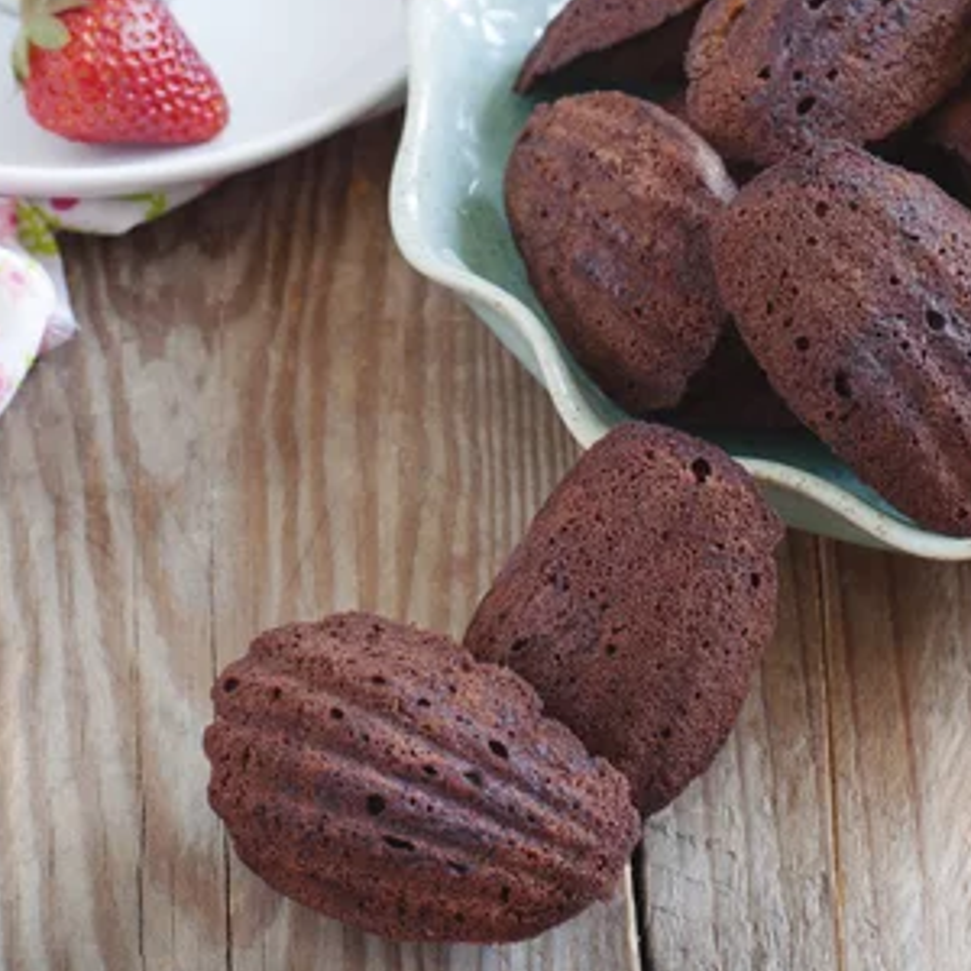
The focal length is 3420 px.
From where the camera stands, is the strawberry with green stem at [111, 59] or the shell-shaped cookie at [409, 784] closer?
The shell-shaped cookie
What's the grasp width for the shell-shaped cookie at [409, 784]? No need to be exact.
4 centimeters
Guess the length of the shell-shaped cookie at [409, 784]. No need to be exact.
7 centimeters
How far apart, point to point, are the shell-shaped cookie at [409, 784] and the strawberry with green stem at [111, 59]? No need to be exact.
17 centimeters
